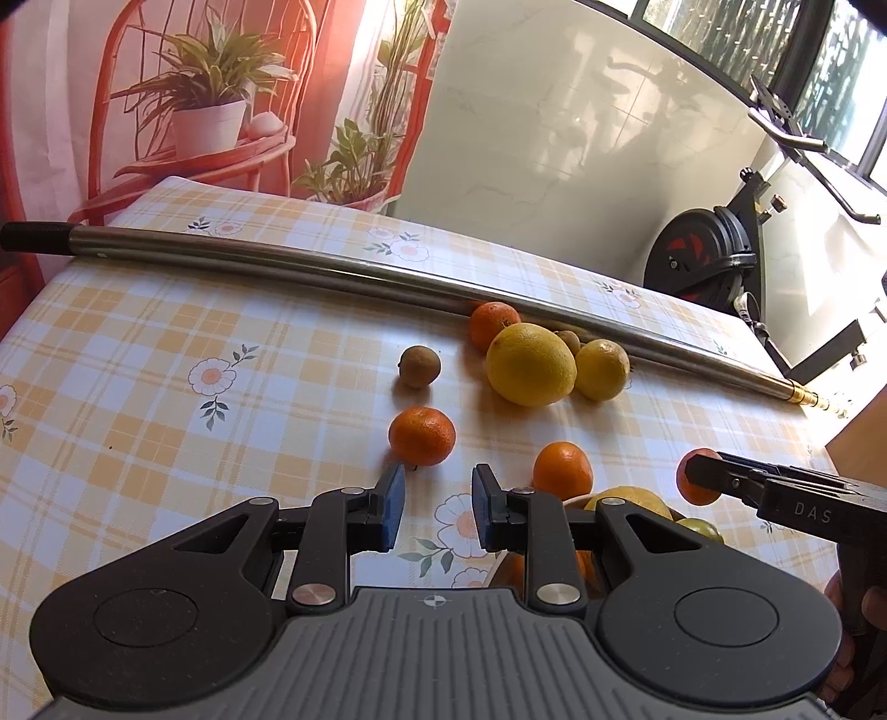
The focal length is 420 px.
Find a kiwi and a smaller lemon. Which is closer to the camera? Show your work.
Kiwi: at (420, 366), depth ~ 26.0 cm
Smaller lemon: at (602, 369), depth ~ 29.2 cm
Depths: 26.0 < 29.2
Closer: kiwi
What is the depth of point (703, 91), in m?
0.979
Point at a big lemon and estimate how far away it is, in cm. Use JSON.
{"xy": [531, 364], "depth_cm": 25.4}
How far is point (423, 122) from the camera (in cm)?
101.3
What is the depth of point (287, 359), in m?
0.258
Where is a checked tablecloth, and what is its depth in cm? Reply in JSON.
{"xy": [167, 388], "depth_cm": 21.5}
